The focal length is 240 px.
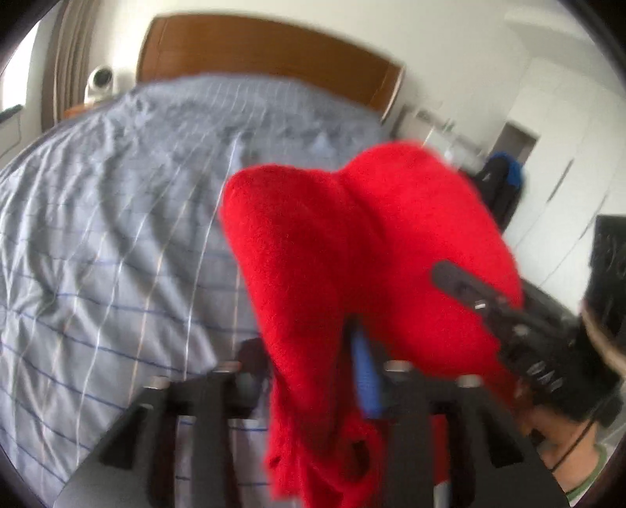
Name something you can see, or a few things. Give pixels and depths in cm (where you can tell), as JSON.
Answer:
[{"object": "red knit garment", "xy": [352, 242]}, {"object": "dark bag", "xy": [501, 184], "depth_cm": 135.3}, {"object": "grey-blue checked bed", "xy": [98, 235]}]

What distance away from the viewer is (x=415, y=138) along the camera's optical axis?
1435 mm

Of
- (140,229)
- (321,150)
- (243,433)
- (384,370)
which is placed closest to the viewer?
(384,370)

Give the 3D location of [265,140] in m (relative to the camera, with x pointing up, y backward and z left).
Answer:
(0.366, -0.668, 0.145)

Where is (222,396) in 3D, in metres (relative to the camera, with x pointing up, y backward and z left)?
(-0.043, -0.062, 0.028)

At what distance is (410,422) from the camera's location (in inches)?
1.95

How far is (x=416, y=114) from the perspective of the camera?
1421 mm

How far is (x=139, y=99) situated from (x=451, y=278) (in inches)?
50.69

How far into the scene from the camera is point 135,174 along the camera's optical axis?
0.35 m

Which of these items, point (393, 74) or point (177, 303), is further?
point (393, 74)

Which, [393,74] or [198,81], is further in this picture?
[393,74]

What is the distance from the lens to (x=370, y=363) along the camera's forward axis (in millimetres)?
81

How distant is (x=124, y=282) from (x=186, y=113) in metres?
0.79

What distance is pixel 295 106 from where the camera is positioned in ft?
3.25

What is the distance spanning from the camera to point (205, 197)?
0.36 meters

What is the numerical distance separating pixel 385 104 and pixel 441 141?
47.3 cm

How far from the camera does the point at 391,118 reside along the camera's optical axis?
159.3 cm

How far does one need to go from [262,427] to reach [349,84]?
5.737 ft
